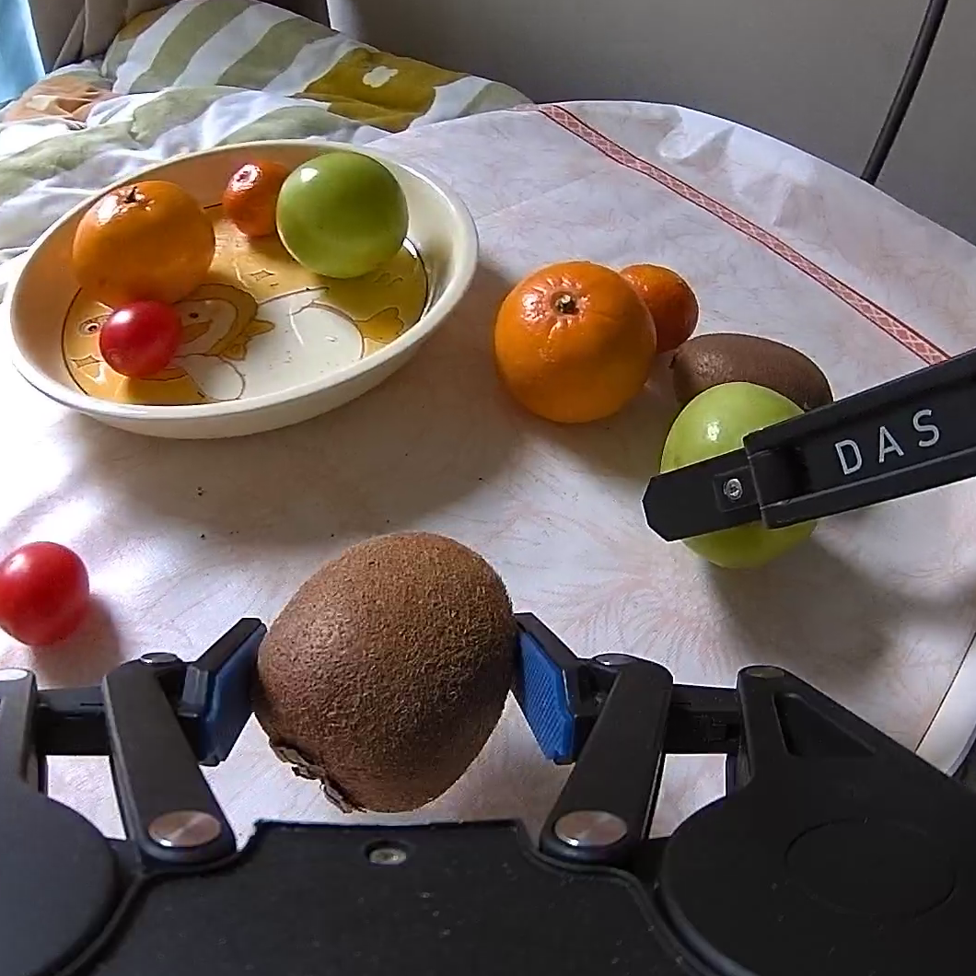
Setting something down next to the red tomato at <38, 586> but not between the red tomato at <38, 586> and the apple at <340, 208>, which side of the red tomato at <38, 586> should it go, left or right?
(A) left
(B) right
A
If the arm drove the camera straight at either of the apple or the brown kiwi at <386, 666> at the same speed, which would leave less time to stop before impact?
(A) the brown kiwi
(B) the apple
A
If an editor dragged the two together until they overlapped, respecting occlusion by depth, which of the brown kiwi or the apple would get covered?
(A) the apple
(B) the brown kiwi
A
For the red tomato at <38, 586> to have a larger x coordinate than the apple, which way must the x-axis increase across the image: right or left?
(A) right
(B) left
B
